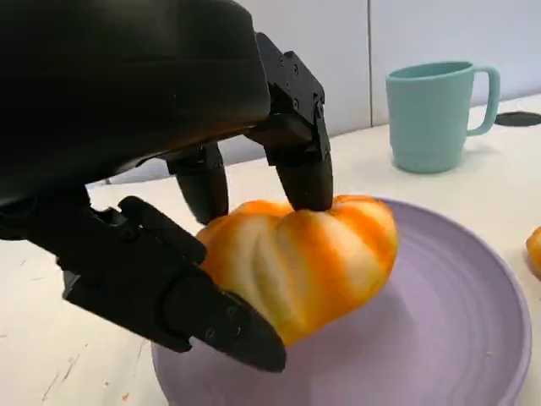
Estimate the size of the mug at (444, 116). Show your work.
Actual size ≈ 11.4 cm
Endpoints: (390, 121), (497, 112)
Size in the image = √((497 − 390)² + (121 − 112)²) = 107 px
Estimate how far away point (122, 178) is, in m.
0.507
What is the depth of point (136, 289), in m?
0.088
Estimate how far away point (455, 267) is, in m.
0.217
